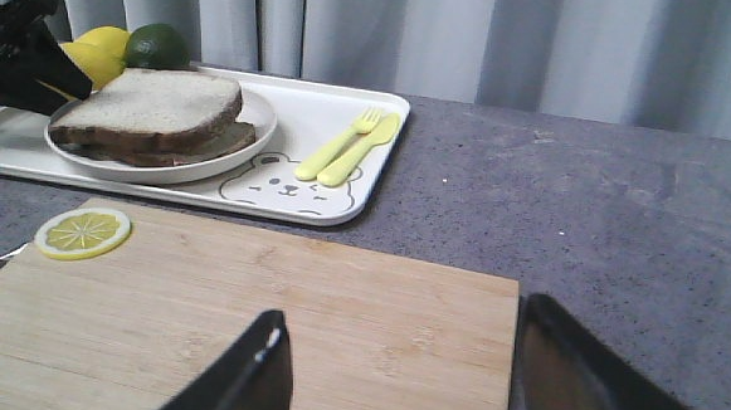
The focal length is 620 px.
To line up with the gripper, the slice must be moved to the right in this image.
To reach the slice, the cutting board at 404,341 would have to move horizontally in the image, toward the left.
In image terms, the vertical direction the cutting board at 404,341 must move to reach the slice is up.
